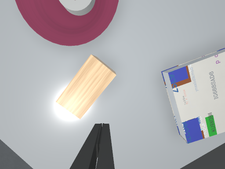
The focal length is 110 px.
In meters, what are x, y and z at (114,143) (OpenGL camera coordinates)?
(0.006, -0.148, -0.263)

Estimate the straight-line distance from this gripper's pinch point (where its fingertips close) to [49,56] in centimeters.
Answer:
19.6

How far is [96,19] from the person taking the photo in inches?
7.83

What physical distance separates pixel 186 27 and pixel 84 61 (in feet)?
0.719

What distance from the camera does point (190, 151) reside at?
0.268m

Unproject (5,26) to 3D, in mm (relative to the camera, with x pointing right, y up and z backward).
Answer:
(-214, 115, -209)

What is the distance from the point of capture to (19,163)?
1.405 metres

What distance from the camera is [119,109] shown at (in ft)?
0.803

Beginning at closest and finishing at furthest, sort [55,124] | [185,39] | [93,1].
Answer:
[93,1], [185,39], [55,124]

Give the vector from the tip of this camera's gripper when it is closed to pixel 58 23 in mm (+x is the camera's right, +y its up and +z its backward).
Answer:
(-94, 162, -99)

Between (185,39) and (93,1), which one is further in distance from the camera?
(185,39)

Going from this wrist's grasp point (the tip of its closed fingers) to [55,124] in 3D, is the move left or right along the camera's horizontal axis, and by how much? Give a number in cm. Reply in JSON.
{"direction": "left", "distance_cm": 12.6}

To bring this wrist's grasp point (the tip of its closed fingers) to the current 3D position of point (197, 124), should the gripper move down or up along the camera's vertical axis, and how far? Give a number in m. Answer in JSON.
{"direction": "down", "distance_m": 0.040}

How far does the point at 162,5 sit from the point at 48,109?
32.5cm

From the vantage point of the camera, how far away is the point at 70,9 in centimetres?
18.3

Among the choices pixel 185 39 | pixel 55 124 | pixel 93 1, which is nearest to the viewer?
pixel 93 1

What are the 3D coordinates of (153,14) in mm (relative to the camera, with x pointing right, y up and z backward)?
(80, 137, -206)

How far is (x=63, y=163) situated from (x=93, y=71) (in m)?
0.271

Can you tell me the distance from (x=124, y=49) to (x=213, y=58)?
164mm

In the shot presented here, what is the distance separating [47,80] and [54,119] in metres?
0.094

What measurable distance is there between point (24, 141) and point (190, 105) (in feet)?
1.284

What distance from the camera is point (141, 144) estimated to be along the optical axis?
263mm

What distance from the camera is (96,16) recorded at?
0.199m

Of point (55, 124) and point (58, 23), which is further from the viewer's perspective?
point (55, 124)

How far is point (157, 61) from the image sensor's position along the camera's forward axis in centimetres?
22.3

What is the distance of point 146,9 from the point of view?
20.4cm
